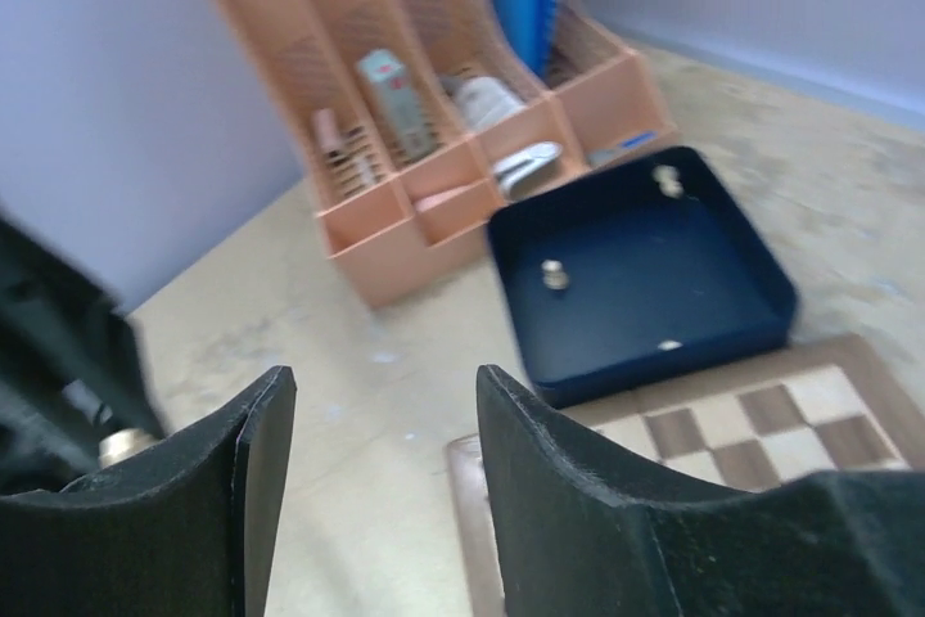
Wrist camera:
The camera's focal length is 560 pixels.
Right now, the desk organizer located at (397, 243) is 369 mm from the gripper tips.
The straight-line distance between the gripper tips and the dark blue tray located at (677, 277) is 390 mm.
